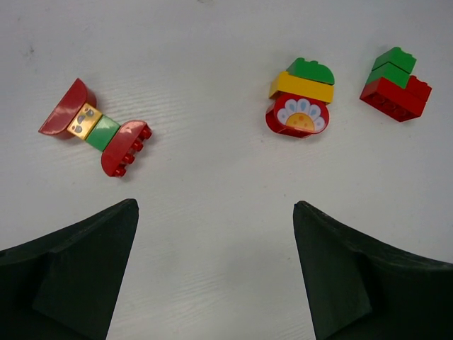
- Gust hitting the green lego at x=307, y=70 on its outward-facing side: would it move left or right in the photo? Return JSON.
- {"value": "left"}
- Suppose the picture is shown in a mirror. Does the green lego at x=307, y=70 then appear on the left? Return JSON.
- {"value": "yes"}
